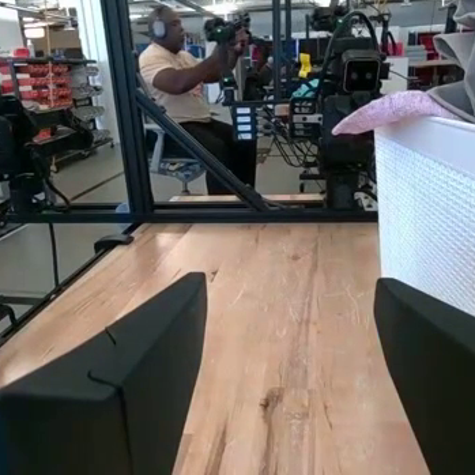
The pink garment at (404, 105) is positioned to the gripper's right.
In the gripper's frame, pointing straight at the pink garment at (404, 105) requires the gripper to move up.
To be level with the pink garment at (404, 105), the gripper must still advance 17.3 centimeters.
